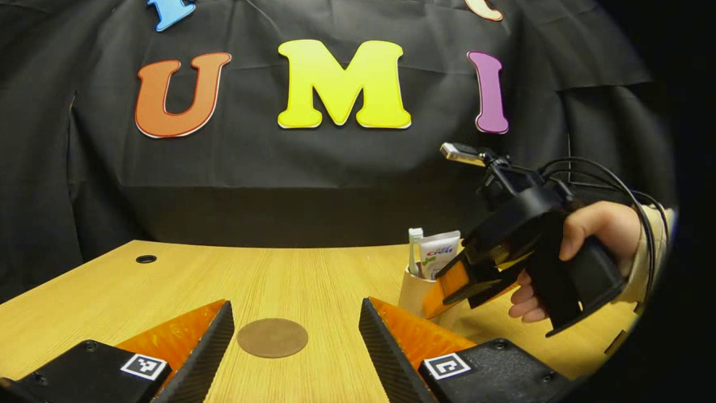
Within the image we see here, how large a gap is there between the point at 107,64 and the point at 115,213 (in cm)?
52.4

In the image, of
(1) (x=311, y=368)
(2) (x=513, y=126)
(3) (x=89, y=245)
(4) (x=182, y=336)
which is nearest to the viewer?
(4) (x=182, y=336)

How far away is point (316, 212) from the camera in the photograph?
63.2 centimetres

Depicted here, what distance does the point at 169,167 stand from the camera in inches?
20.24

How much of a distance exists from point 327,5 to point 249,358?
3.085 feet

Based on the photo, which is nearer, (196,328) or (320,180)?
(196,328)

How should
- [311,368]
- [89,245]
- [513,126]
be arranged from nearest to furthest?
[311,368] → [89,245] → [513,126]

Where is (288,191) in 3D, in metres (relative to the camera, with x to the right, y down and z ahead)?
(-0.165, -0.027, 0.599)

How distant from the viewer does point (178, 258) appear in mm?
469

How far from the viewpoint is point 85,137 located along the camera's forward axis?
1.230 ft

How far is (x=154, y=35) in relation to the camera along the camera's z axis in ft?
1.47

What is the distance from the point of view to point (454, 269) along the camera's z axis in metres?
0.24

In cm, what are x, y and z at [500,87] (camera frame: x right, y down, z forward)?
(49.1, -40.3, 67.8)

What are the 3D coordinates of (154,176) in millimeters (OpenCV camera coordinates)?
(-505, -75, 502)

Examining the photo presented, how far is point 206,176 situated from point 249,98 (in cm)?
25.0

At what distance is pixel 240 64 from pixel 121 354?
0.73 metres

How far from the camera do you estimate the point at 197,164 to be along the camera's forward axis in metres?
0.54

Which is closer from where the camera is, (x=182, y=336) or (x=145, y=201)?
(x=182, y=336)

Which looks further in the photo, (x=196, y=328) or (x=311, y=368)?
(x=311, y=368)

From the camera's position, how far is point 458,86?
66.4 centimetres

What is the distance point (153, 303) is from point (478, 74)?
1028mm

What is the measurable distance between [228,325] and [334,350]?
0.616 feet

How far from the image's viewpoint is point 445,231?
0.73 metres
